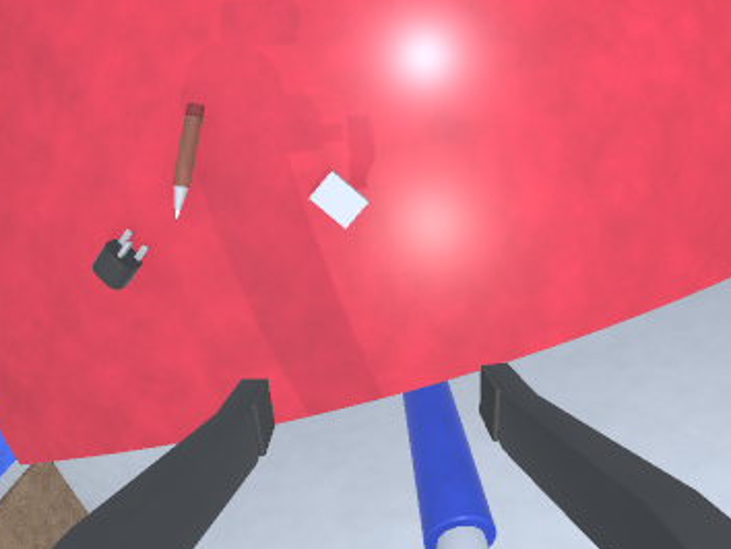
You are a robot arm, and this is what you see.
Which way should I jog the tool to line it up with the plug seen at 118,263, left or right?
left
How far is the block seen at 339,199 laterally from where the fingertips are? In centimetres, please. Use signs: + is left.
2.3
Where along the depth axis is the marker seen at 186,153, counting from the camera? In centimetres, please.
36.4
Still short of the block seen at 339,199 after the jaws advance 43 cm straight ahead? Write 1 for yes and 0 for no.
0
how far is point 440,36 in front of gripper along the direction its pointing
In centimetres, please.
25.0
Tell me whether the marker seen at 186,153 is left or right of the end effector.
left
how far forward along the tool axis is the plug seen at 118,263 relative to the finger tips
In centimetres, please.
22.8
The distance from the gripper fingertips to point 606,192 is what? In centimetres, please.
34.8
